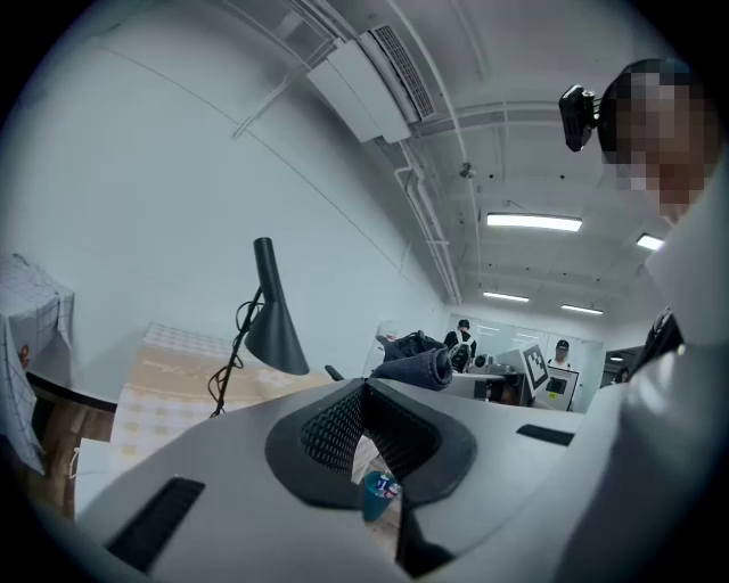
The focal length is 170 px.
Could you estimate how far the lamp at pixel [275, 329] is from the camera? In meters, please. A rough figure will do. 0.32
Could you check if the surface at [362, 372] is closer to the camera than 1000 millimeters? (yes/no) No.
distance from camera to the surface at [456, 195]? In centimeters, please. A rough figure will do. 244
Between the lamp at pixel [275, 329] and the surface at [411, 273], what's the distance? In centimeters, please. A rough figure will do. 302
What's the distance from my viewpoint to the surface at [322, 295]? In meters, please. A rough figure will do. 1.65
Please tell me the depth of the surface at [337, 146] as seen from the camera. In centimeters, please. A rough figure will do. 145
